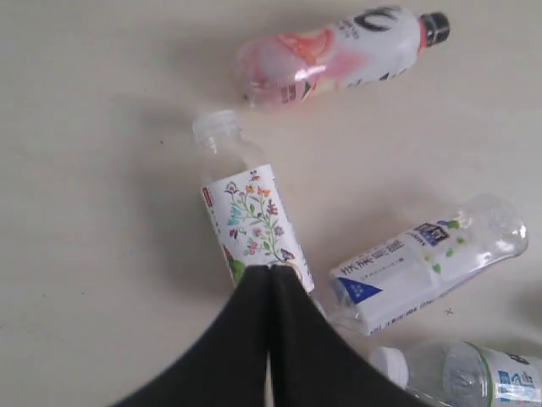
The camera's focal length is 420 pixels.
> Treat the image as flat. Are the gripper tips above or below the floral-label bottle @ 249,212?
Below.
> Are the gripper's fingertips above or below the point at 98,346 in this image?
Above.
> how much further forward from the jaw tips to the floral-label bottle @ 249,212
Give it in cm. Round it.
About 20 cm.
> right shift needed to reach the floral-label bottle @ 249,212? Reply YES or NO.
NO.
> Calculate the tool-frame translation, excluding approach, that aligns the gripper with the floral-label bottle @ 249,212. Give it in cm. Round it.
Left by 2 cm and down by 7 cm.
